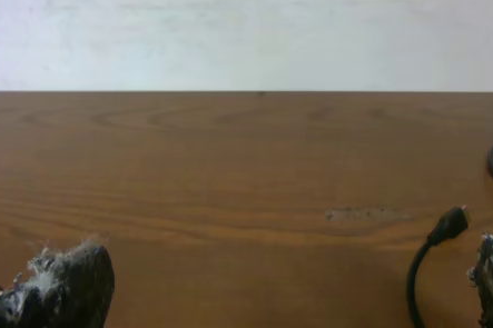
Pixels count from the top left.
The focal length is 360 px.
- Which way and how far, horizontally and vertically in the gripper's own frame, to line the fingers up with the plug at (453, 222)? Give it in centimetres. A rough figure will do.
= right 15 / down 12
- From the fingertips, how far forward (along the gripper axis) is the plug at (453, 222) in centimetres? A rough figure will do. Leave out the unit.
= 20
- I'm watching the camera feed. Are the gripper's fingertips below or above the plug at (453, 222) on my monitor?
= below
